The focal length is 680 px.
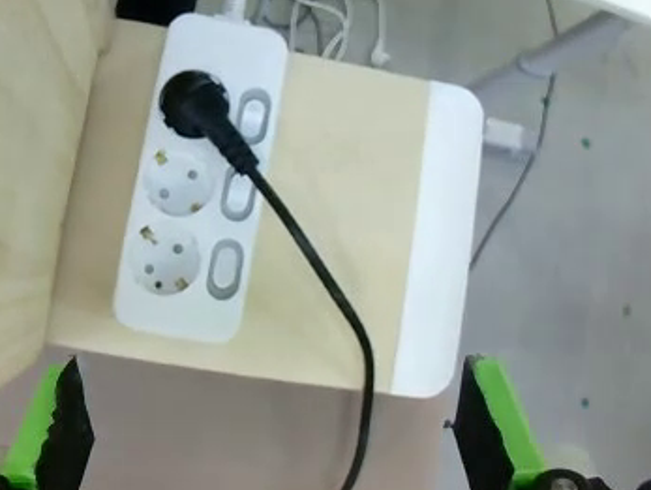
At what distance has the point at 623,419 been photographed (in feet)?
4.943

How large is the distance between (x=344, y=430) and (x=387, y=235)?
14.1cm

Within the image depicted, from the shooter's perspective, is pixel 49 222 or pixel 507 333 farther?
pixel 507 333

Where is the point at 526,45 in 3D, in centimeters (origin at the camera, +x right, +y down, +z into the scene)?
(46.7, -44.6, 147.4)

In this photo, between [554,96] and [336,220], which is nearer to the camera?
[336,220]

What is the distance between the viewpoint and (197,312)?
0.351 m

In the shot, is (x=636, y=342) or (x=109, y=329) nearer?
(x=109, y=329)

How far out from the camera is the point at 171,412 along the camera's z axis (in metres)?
0.433

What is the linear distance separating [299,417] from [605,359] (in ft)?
4.117

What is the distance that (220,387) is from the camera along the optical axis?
440 millimetres

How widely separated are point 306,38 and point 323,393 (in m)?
1.029

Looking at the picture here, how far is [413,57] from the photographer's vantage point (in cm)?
140.1

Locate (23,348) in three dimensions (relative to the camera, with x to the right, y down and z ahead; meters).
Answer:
(-0.153, 0.055, 0.323)

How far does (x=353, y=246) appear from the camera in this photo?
413 mm

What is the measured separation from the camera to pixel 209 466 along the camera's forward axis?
437 millimetres

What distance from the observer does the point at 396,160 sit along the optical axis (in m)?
0.420

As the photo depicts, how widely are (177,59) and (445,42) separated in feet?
3.833

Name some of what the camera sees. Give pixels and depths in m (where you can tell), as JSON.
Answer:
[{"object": "cable", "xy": [336, 297]}, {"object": "power strip", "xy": [194, 194], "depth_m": 0.355}]
